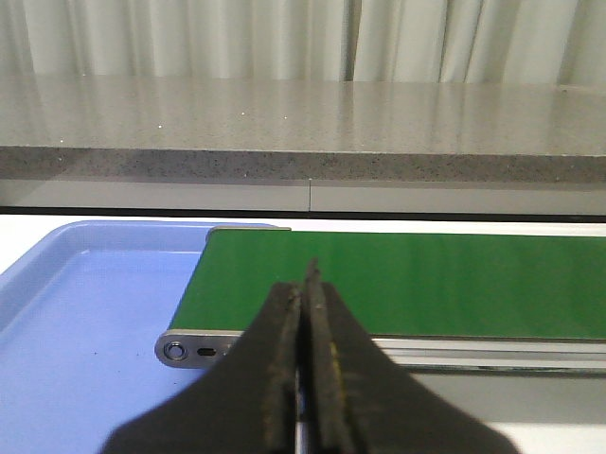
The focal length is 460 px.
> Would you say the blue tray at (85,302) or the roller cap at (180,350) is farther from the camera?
The blue tray.
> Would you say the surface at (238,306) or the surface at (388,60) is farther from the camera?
The surface at (388,60).
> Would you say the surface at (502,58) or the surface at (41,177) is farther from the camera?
The surface at (502,58).
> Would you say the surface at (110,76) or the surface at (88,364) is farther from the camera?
The surface at (110,76).
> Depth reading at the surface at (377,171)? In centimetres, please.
60.5 cm.
